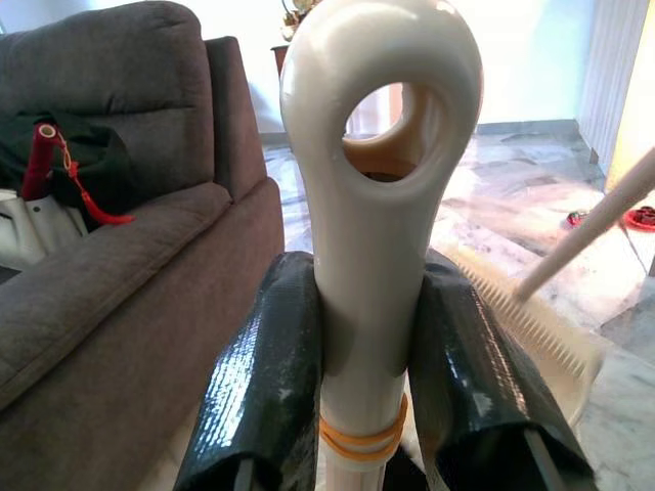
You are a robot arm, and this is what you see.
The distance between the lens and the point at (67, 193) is 84.9 cm.
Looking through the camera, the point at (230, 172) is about 102.9 cm away.
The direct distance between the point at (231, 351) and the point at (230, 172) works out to 101.0 cm.
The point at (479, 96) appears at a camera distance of 6.5 cm.
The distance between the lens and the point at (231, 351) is 6.6 cm.
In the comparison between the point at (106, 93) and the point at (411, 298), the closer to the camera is the point at (411, 298).
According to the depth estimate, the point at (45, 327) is 60.3 cm from the camera.
